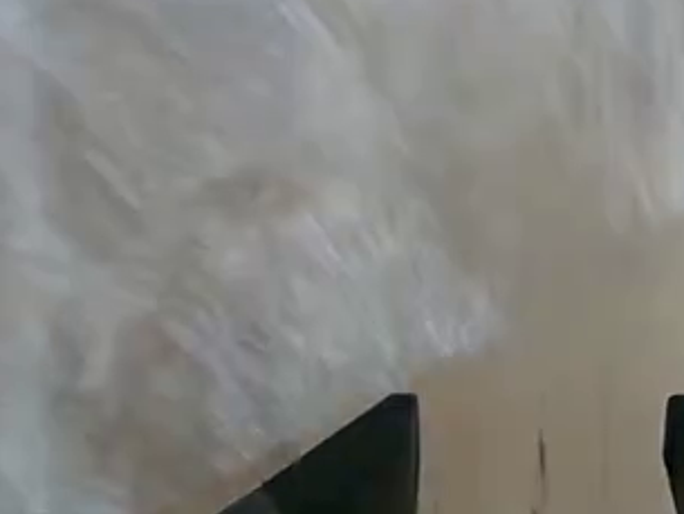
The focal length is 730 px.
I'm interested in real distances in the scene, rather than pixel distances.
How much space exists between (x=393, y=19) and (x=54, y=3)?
0.07 m

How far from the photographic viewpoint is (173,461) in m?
0.14

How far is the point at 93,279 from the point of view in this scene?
0.15 meters

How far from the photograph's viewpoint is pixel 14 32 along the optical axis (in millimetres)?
156

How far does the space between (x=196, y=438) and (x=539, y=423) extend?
0.07 meters

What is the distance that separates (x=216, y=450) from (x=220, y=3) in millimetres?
88

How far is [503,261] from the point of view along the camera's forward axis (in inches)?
5.72

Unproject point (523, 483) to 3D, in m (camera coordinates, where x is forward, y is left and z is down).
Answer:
(0.139, -0.036, 0.045)

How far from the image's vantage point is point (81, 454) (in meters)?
0.14

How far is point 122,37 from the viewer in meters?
0.15

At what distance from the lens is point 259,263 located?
147 millimetres

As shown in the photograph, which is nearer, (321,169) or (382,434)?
(382,434)

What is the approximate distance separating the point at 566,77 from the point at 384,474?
0.10m

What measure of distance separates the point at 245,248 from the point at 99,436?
0.144 ft

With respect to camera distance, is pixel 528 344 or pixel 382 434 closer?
pixel 382 434

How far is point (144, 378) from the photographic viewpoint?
0.14m

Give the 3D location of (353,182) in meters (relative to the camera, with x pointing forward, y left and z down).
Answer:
(0.149, -0.003, -0.015)

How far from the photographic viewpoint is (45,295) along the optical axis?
5.82 inches

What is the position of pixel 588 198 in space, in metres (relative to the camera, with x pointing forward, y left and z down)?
(0.147, -0.051, -0.012)

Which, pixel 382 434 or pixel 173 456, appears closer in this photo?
pixel 382 434

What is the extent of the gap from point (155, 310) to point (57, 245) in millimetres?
22
